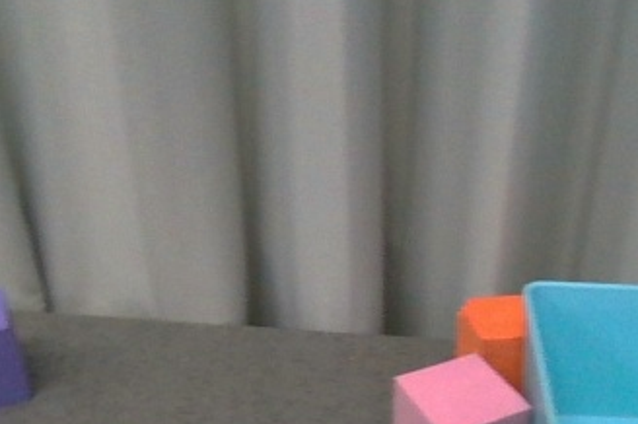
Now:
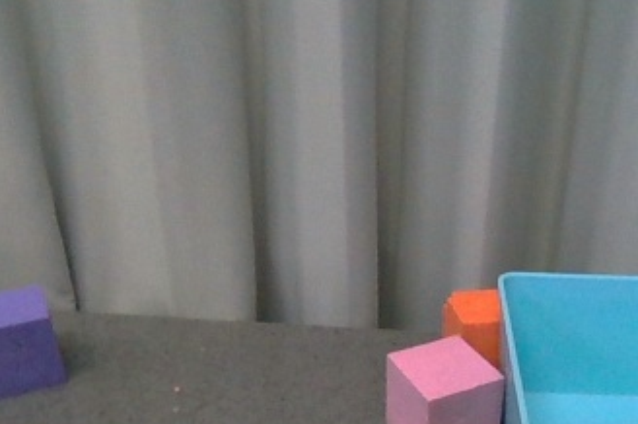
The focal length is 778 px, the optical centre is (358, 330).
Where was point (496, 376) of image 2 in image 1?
[522, 405]
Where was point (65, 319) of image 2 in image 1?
[32, 323]
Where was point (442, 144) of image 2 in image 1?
[458, 128]
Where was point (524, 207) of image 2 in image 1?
[548, 199]
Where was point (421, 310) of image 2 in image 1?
[430, 312]
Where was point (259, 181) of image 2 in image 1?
[250, 169]
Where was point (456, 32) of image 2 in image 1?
out of view
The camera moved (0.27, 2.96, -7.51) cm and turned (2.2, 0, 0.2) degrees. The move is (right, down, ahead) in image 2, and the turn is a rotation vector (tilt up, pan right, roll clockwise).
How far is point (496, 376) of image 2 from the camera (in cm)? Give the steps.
Same point in image 1: (522, 405)
Lens distortion: small
Without the rotation = (522, 405) rotated by (-2.2, 0, -0.2) degrees = (523, 435)
Shift in y = 435 - 376 = 59 px
Pixels from centre = 435 - 330 = 105 px
Depth = (focal length * move down - pixels from centre * move ahead) / shift = (778 * 2.96 - 105 * (-7.51)) / 59 = (2302.88 - (-788.55)) / 59 = 3091.43 / 59 = 52.4 cm
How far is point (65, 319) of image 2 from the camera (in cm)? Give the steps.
Same point in image 1: (32, 323)
Lens distortion: small
Without the rotation = (32, 323) rotated by (-2.2, 0, -0.2) degrees = (32, 354)
Shift in y = 354 - 319 = 35 px
Pixels from centre = 354 - 330 = 24 px
Depth = (focal length * move down - pixels from centre * move ahead) / shift = (778 * 2.96 - 24 * (-7.51)) / 35 = (2302.88 - (-180.24)) / 35 = 2483.12 / 35 = 70.9 cm
